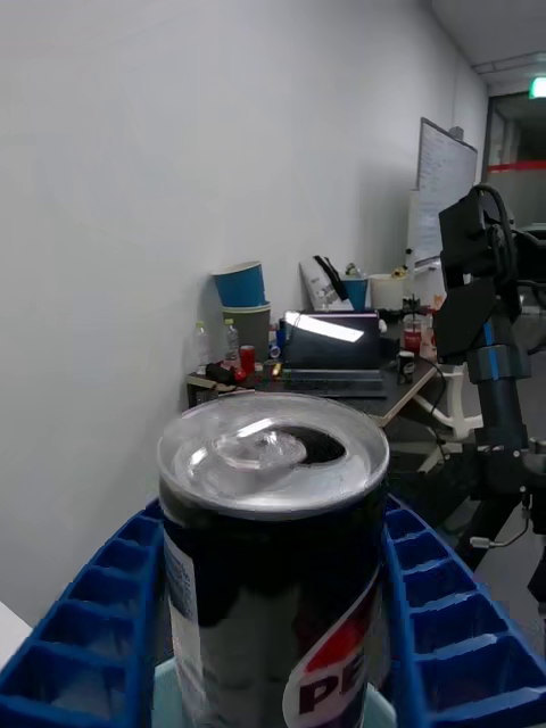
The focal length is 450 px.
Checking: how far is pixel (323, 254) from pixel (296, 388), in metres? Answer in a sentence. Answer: The distance is about 1.2 m.
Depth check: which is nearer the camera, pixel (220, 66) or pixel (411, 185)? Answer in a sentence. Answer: I'd say pixel (220, 66).
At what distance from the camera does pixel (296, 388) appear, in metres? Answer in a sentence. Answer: It's about 1.6 m away.
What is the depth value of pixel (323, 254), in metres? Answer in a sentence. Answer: Its depth is about 2.5 m.
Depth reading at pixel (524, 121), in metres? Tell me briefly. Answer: Maybe 5.8 m.
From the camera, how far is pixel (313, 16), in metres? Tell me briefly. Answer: 2.1 m, roughly.
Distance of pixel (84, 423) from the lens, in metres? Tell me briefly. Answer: 1.4 m from the camera.
